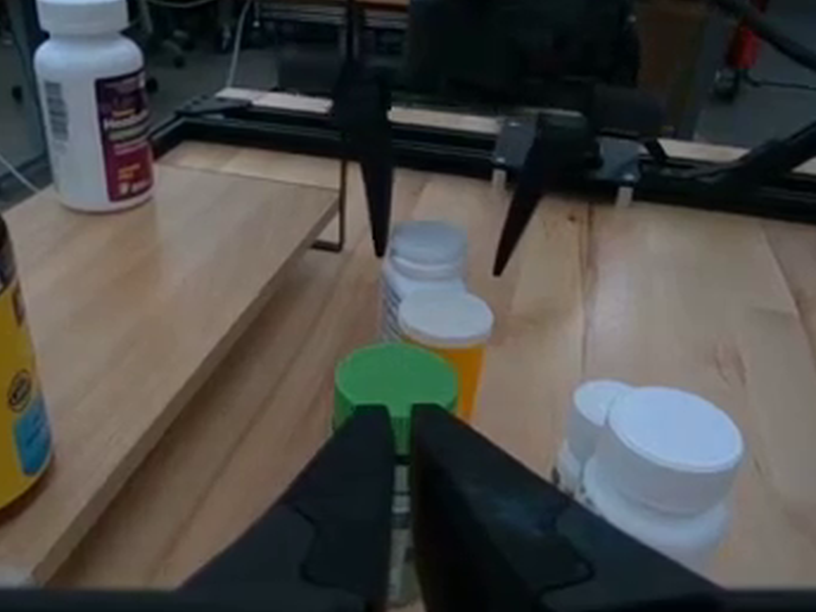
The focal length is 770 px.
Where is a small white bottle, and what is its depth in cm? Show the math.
Position in the image: (88, 60)
Opposite edges: (36, 104), (145, 94)
Span in the image = sqrt((145 - 36)^2 + (104 - 94)^2) = 109 px
True span: about 6.6 cm
Distance = focal length * true span / span in the image = 770 * 6.6 / 109 = 46.6 cm
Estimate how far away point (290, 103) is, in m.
0.834
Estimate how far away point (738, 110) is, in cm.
329.0
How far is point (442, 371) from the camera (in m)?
0.280
